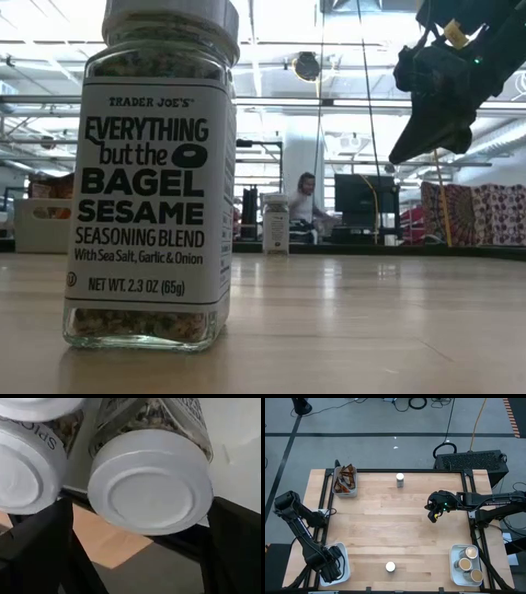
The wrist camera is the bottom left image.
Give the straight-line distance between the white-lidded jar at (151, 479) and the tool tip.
It's 2.8 cm.

